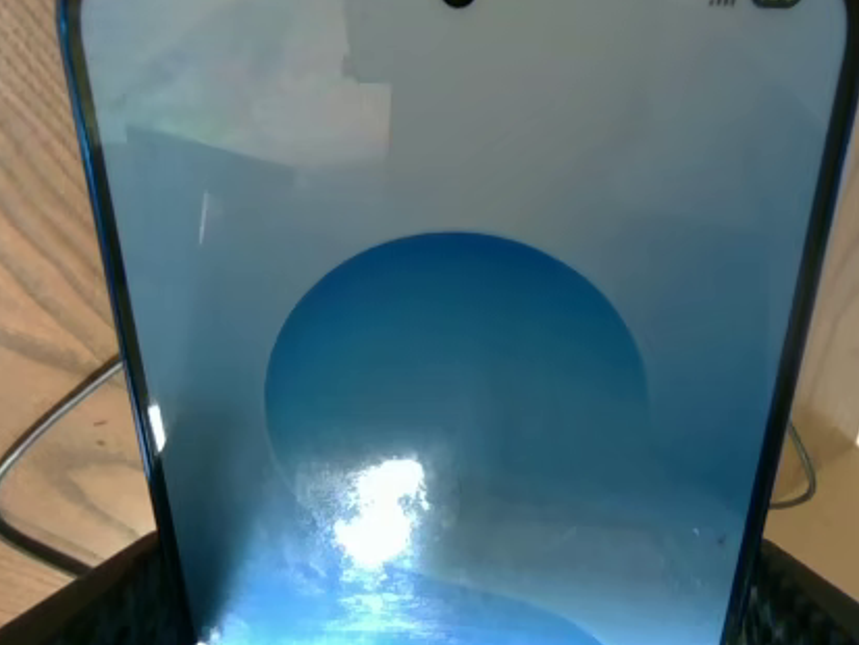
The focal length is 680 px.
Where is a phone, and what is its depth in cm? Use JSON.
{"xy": [462, 175], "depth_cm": 6.9}
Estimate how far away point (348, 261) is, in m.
0.072
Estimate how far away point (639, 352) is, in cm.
7.5
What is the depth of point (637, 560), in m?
0.086
